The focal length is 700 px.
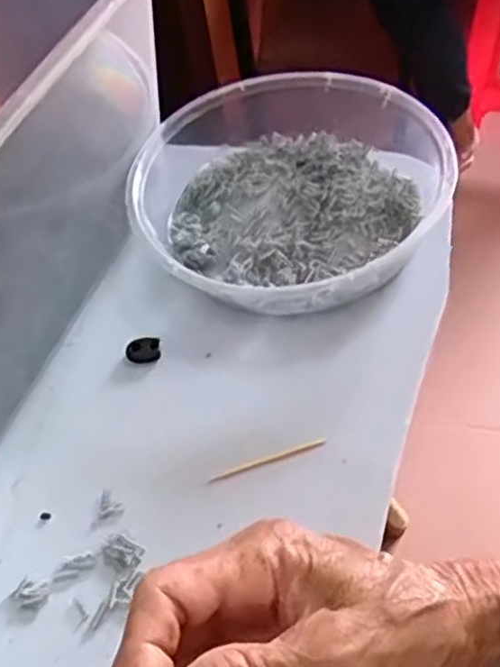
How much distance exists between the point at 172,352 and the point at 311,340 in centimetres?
7.7

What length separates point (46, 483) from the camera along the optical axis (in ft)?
1.14

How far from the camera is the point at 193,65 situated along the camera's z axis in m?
1.61

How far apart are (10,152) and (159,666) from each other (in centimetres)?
33.6

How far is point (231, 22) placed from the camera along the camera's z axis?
1.59 metres

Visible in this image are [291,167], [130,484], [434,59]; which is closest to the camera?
[130,484]

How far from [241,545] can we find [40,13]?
353 millimetres

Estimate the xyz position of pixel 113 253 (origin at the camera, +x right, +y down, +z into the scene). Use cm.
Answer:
(-8.1, -4.7, 42.4)

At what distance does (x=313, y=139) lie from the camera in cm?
48.0

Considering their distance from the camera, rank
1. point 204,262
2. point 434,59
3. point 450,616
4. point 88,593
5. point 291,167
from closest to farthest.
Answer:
point 450,616
point 88,593
point 204,262
point 291,167
point 434,59

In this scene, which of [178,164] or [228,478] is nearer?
[228,478]

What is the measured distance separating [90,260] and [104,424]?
0.10m

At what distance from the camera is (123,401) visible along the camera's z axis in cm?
37.5

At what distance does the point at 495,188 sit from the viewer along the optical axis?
172.3 centimetres

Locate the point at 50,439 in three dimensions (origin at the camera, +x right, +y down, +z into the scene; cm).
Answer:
(-10.3, 5.5, 36.4)

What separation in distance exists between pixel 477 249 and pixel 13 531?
1.71m

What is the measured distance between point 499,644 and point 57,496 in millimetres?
210

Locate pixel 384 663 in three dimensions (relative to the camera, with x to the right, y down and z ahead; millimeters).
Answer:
(42, 104, 215)

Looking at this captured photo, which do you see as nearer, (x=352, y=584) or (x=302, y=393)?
(x=352, y=584)

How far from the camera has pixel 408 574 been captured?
0.24 meters

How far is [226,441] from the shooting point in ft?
1.16

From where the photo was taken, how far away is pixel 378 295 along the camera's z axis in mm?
387
